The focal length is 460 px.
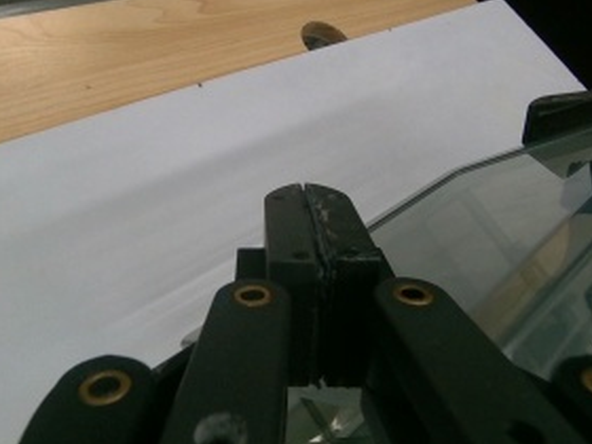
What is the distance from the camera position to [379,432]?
0.245 feet

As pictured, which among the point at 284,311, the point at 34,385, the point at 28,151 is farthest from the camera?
the point at 28,151

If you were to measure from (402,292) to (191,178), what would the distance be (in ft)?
0.647

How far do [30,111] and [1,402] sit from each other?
165 millimetres

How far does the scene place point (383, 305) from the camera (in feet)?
0.241

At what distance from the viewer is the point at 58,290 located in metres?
0.202

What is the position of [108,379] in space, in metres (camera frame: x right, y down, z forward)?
(-0.025, 0.021, 0.059)

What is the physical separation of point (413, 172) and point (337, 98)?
0.250 ft

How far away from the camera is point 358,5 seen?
43.8 centimetres

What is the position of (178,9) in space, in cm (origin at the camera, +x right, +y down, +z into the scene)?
(-9.0, -16.2, 33.9)

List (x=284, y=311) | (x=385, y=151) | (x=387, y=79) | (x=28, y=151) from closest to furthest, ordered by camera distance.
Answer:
(x=284, y=311)
(x=28, y=151)
(x=385, y=151)
(x=387, y=79)

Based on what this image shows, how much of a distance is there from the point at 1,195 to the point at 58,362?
0.282 feet

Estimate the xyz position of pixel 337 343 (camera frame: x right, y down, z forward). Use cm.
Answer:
(0.7, 2.2, 8.4)

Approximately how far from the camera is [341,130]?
0.323 m

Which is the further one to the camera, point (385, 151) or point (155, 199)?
point (385, 151)

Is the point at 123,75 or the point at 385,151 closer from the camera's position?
the point at 123,75

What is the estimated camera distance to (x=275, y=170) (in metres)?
0.284

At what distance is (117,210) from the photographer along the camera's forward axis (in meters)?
0.230

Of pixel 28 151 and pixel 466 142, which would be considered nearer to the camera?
pixel 28 151

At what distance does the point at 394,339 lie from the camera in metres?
0.068

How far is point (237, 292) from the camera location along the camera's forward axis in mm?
76

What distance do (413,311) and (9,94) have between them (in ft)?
0.905

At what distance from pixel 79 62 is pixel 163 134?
0.085m
